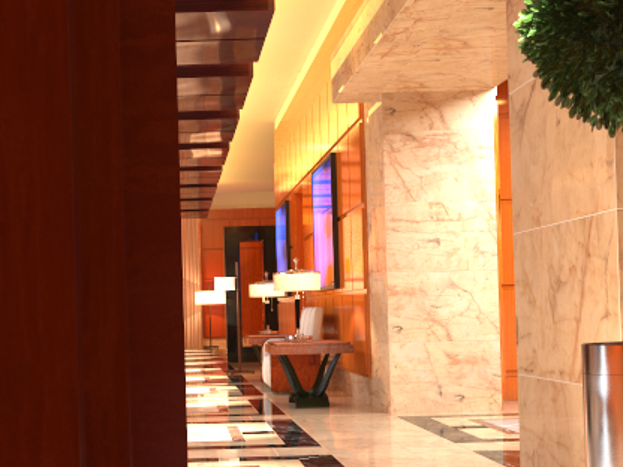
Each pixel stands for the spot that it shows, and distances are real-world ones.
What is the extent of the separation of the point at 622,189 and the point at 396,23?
4468 mm

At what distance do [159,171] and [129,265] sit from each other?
0.15ft

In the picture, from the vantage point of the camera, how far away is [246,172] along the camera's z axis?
31.2 m

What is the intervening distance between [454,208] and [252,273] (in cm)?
2461

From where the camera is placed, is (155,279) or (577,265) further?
(577,265)

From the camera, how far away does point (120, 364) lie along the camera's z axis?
577 mm

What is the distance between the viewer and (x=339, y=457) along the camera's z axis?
806cm

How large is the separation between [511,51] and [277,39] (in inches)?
417

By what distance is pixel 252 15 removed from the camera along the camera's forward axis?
10.8 metres

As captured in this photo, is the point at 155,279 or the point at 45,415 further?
the point at 155,279

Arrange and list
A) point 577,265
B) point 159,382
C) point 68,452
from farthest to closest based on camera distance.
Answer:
point 577,265, point 159,382, point 68,452

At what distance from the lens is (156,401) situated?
0.60 m

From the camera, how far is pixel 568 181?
5.02 meters

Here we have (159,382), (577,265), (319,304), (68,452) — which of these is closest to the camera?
(68,452)

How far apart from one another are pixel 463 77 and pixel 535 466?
5853mm

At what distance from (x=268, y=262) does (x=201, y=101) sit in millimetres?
9743

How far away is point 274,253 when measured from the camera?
80.2ft

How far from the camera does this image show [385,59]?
32.8 feet

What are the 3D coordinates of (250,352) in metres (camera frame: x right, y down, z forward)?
(-1.11, 2.18, 24.28)

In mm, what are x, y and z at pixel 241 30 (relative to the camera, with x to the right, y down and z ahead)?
(-598, -1712, 11333)

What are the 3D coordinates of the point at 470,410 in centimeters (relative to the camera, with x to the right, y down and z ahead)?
(134, 151, 1144)

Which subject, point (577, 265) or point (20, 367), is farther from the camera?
point (577, 265)

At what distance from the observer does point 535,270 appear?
547 centimetres
